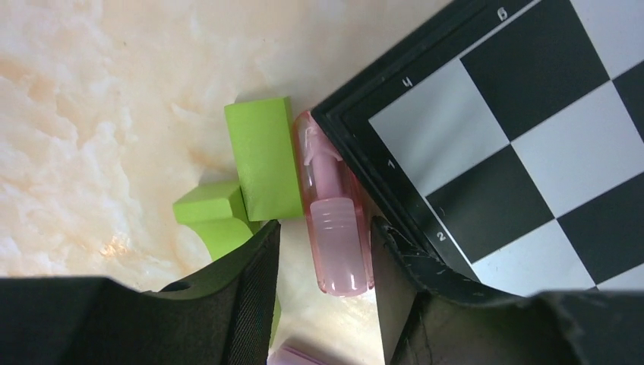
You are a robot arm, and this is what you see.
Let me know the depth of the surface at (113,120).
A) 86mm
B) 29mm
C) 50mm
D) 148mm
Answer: D
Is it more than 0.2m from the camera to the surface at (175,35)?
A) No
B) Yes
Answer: A
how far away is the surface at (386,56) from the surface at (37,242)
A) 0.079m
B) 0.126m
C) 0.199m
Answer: C
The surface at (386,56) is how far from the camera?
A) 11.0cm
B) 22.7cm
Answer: A
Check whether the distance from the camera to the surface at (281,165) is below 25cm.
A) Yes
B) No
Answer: A
